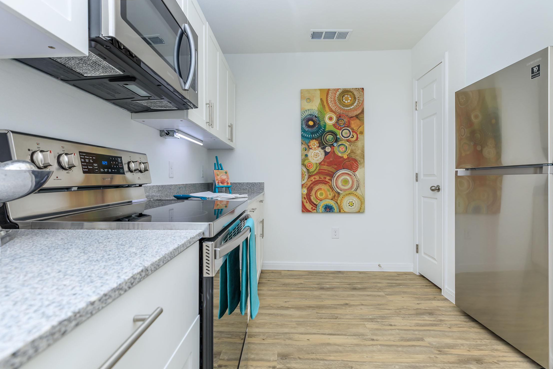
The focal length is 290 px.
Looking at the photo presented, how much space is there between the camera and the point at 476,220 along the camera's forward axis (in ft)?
6.24

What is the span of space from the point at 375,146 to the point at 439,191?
0.84 metres

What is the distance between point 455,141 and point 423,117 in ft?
2.40

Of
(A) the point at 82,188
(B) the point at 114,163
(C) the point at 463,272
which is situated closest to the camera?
(A) the point at 82,188

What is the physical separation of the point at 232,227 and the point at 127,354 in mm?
653

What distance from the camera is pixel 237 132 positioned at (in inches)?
126

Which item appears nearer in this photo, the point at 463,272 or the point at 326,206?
the point at 463,272

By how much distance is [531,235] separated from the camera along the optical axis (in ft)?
4.96

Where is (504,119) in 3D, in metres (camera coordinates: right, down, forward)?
(1.30, -0.37, 1.65)

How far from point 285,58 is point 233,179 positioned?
1.48 metres

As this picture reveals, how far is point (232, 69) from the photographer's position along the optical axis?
3.21 m

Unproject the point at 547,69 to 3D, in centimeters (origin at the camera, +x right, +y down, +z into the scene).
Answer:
(132, -56, 141)

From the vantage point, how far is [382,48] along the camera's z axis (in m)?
3.07

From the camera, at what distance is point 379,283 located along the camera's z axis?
9.06 ft

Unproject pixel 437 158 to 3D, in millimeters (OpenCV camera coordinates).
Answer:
(1450, -237, 2608)

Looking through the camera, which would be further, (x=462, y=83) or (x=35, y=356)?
(x=462, y=83)

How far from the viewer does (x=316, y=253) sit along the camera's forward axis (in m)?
3.18

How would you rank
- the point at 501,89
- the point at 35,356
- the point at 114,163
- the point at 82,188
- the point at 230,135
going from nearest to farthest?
the point at 35,356, the point at 82,188, the point at 114,163, the point at 501,89, the point at 230,135

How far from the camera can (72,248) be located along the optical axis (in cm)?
62

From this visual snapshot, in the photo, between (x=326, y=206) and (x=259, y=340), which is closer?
(x=259, y=340)

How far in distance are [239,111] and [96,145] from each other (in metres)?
2.05

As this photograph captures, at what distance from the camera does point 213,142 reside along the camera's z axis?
2675 millimetres

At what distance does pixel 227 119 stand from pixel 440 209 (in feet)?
6.82
